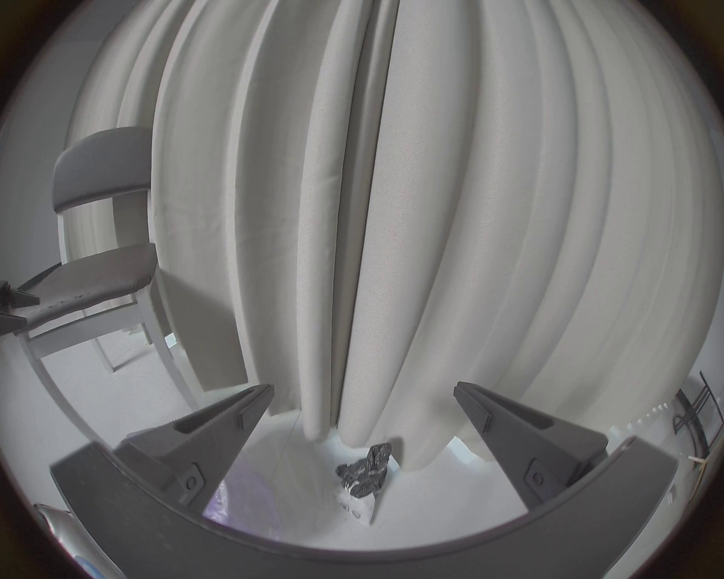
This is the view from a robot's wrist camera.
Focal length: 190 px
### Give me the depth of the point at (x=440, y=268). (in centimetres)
Approximately 22.6 cm.

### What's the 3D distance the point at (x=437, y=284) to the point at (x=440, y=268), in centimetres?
About 2.0 cm apart.

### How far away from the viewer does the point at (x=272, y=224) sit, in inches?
Roughly 11.0 in.

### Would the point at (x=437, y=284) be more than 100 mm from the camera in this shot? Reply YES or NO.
YES

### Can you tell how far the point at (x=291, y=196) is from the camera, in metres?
Somewhere near 0.277 m.

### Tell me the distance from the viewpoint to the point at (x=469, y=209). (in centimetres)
The point at (x=469, y=209) sits about 19.7 cm away.

